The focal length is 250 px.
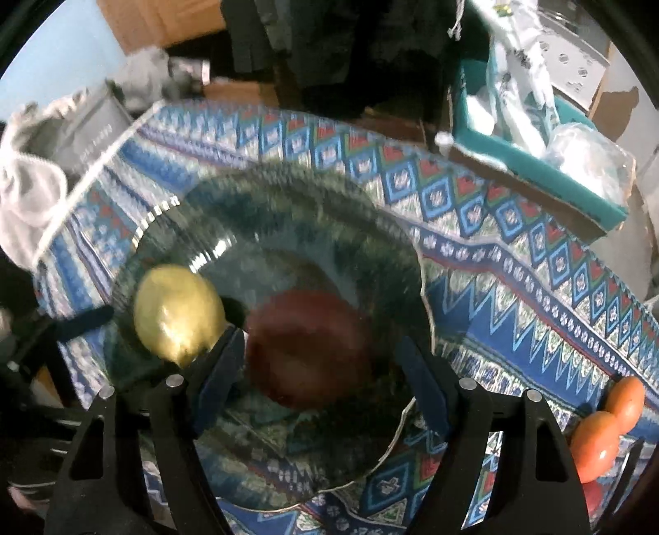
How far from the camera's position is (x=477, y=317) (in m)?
0.137

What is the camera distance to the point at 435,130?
1.627 ft

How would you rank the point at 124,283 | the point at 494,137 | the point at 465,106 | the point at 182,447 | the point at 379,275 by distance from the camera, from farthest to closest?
the point at 465,106, the point at 494,137, the point at 124,283, the point at 379,275, the point at 182,447

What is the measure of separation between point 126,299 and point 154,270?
6.1 cm

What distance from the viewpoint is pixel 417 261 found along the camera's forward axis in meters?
0.132

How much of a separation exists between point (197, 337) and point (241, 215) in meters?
0.108

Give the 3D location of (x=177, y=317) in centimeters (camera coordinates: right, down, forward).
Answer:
(-9.3, 3.4, 14.6)

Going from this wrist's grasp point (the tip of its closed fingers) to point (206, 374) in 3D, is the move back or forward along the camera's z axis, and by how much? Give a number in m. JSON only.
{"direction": "back", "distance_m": 0.051}

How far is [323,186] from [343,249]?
4.7 centimetres

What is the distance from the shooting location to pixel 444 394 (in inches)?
2.67

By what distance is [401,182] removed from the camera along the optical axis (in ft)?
0.671

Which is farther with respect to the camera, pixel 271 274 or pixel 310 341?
pixel 271 274

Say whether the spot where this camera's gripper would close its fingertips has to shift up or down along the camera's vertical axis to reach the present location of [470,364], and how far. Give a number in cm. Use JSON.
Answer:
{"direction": "down", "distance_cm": 2.4}

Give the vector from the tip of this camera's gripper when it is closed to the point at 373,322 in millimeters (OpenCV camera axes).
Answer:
(34, -1, 28)

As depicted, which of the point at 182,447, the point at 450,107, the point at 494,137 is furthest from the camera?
the point at 450,107

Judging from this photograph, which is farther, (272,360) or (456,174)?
(456,174)

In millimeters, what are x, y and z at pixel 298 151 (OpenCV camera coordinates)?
(-20, -115, 236)

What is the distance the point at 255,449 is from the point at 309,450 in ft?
0.139

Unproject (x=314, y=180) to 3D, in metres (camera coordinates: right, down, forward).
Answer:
(-0.003, -0.063, 0.179)

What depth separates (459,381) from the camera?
2.84 inches

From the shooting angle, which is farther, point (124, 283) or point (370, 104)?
point (370, 104)

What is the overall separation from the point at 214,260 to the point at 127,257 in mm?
88

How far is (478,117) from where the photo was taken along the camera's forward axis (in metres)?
0.300

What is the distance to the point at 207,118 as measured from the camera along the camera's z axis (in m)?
0.288

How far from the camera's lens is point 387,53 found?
341mm

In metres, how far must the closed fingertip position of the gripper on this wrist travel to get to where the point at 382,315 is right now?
0.044

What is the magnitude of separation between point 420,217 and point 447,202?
0.030 m
